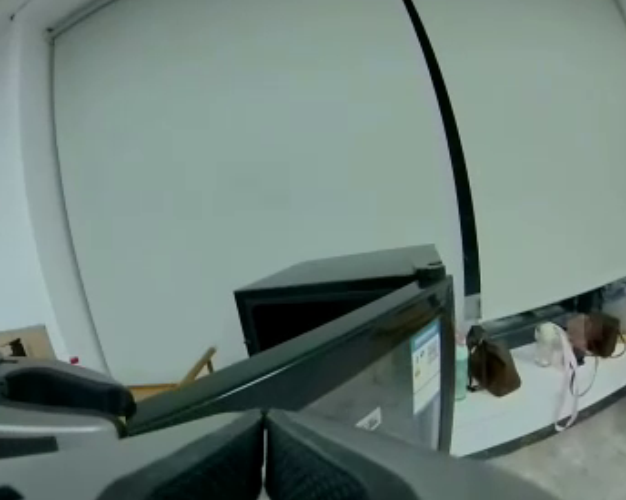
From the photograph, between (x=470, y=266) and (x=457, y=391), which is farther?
(x=470, y=266)

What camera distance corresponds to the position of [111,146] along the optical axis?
1.002 m

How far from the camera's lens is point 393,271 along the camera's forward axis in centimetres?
44.0

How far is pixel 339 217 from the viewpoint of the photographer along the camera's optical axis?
3.533 feet

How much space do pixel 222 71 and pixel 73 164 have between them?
0.829 m

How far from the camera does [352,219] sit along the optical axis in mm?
1080

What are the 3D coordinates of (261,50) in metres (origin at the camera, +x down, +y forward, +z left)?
(-0.836, 1.004, 0.187)

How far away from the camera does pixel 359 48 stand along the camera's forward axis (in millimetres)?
1022

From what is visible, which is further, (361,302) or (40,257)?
(40,257)

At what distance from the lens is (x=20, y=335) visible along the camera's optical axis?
0.834 metres

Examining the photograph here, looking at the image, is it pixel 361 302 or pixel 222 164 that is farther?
pixel 222 164

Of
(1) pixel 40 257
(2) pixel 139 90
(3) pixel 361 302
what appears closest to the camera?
(3) pixel 361 302

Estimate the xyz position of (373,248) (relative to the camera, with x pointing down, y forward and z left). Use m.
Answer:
(-0.008, 1.095, -0.242)

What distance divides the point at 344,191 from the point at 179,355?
3.315 ft

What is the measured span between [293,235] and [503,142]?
3.199 feet

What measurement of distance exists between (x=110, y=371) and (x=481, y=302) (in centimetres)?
180.3

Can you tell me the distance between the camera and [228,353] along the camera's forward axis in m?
1.096

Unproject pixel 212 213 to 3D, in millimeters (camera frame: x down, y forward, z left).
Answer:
(-152, 1050, 401)

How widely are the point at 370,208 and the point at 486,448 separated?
116.3 centimetres

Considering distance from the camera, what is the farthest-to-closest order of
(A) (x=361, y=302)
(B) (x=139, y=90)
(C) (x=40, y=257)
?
(B) (x=139, y=90) > (C) (x=40, y=257) > (A) (x=361, y=302)

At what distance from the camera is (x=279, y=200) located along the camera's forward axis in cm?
106.0

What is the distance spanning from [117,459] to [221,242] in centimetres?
106.4

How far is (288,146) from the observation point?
1045mm
